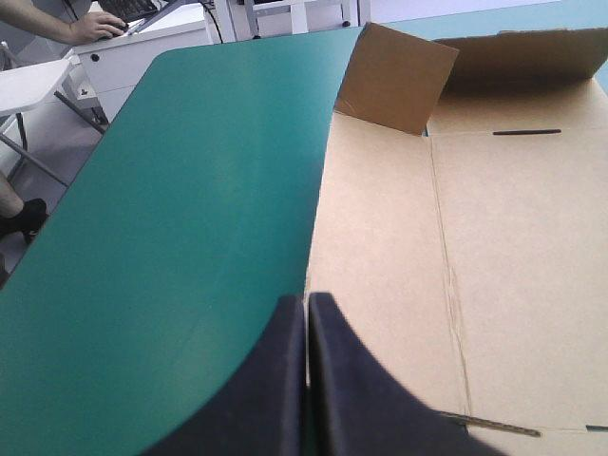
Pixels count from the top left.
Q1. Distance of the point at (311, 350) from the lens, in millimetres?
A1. approx. 97 millimetres

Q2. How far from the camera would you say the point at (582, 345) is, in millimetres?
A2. approx. 281 millimetres

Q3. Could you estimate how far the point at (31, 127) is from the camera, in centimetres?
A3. approx. 237.8 centimetres

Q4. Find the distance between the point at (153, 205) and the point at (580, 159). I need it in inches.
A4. approx. 15.3 inches

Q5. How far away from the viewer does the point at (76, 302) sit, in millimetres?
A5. approx. 376 millimetres

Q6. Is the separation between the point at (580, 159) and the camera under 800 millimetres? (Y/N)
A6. Y

